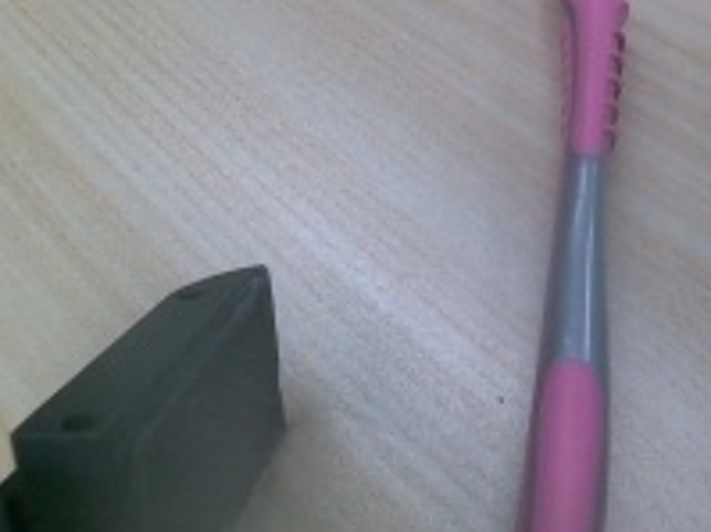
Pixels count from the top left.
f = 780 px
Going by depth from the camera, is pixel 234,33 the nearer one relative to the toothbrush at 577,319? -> No.
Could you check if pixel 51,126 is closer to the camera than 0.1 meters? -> No.
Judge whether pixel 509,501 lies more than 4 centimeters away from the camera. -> Yes.
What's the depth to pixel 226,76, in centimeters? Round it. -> About 14 centimeters.
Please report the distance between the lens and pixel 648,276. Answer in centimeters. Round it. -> About 11 centimeters.
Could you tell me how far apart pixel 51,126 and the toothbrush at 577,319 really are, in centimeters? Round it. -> About 9 centimeters.
